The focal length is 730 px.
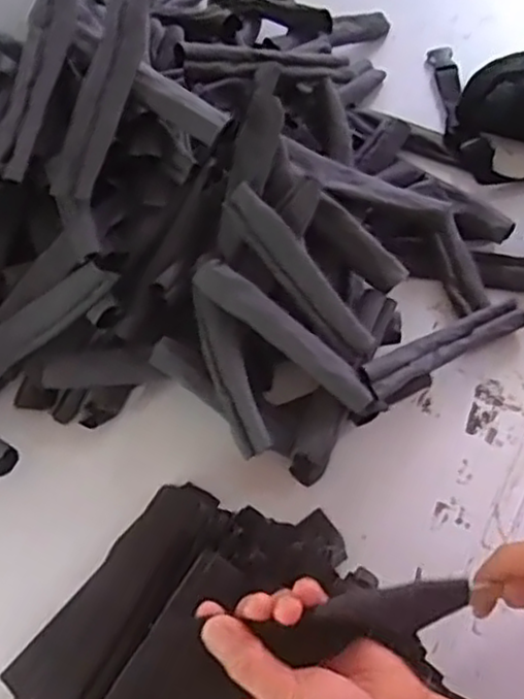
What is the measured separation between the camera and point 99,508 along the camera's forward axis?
69.4 centimetres

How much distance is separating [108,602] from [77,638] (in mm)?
34

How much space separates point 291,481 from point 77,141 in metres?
0.355

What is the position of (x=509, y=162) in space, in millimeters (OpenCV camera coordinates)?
(285, -217, 804)

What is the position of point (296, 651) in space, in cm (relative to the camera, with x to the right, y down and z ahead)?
(2.0, 16.1, 41.1)

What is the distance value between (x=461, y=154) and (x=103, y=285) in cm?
43.2

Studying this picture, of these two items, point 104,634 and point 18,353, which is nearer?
point 104,634

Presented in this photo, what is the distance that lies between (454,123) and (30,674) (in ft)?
2.247

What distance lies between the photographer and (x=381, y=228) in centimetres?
76.8

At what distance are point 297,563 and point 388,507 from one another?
0.116 m

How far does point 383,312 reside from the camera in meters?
0.688

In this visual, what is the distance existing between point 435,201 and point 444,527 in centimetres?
31.8

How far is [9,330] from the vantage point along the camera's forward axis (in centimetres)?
68.4

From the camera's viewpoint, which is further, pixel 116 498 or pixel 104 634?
pixel 116 498

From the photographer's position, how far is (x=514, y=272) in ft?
2.431

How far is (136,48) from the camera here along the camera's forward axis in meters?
0.642

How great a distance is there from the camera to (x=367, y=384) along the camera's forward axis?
2.119 ft

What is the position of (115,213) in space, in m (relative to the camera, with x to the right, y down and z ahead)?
(-0.135, -0.129, 0.673)

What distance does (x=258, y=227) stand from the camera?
65.1 centimetres

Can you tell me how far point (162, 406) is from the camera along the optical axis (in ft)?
2.284
